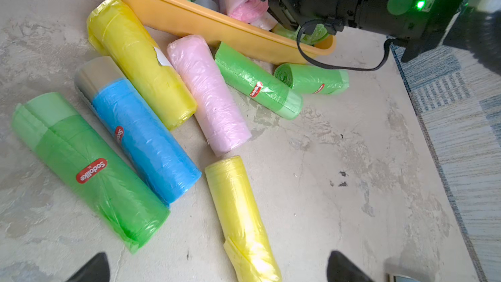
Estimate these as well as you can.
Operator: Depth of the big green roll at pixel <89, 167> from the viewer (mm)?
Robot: 185 mm.
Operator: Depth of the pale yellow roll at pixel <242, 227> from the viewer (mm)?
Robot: 231 mm.
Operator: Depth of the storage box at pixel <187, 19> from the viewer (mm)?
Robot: 262 mm.
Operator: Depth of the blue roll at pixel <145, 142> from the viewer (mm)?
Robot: 211 mm.
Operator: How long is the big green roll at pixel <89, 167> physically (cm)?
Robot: 14.0 cm.
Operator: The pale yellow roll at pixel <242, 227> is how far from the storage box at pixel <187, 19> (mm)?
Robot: 225 mm.
